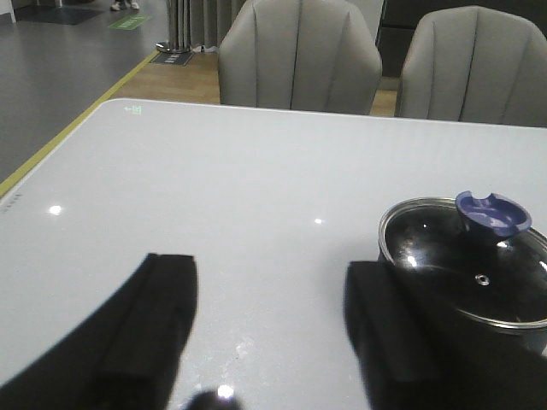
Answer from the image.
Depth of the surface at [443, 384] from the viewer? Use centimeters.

The depth is 7.3 centimeters.

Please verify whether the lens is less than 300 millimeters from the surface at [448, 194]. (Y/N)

N

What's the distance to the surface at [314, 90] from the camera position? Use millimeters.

Close to 1332 millimeters.

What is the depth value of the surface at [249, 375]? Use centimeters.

Close to 36.2 centimeters.

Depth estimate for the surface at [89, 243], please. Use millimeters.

492 millimeters from the camera.

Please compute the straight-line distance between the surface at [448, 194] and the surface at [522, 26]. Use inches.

I'd say 35.4 inches.

